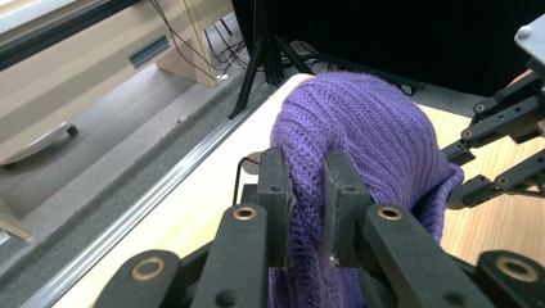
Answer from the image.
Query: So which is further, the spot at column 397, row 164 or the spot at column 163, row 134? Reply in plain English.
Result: Comparing the spot at column 163, row 134 and the spot at column 397, row 164, the more distant object is the spot at column 163, row 134.
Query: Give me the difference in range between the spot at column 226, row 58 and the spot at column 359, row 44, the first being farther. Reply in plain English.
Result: Compared with the spot at column 359, row 44, the spot at column 226, row 58 is farther from the lens by 48 cm.
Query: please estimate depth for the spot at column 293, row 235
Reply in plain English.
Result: The spot at column 293, row 235 is at a depth of 9 cm.
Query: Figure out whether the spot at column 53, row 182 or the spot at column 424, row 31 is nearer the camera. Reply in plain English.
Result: Measured from the camera, the closer of the spot at column 424, row 31 and the spot at column 53, row 182 is the spot at column 424, row 31.
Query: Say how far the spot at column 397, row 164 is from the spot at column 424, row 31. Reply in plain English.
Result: The spot at column 397, row 164 and the spot at column 424, row 31 sit about 124 cm from each other.
